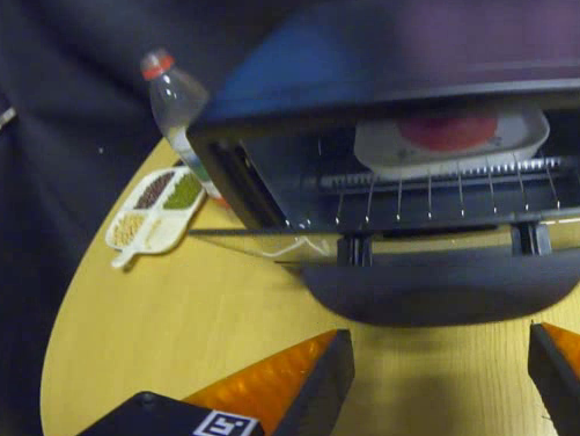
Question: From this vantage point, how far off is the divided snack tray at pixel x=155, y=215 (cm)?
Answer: 47.4

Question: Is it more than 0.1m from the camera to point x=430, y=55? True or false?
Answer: true

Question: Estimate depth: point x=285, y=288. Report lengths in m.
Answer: 0.333

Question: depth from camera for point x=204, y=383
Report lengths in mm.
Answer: 298

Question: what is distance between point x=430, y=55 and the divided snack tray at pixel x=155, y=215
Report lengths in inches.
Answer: 15.6

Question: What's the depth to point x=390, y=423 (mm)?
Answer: 217

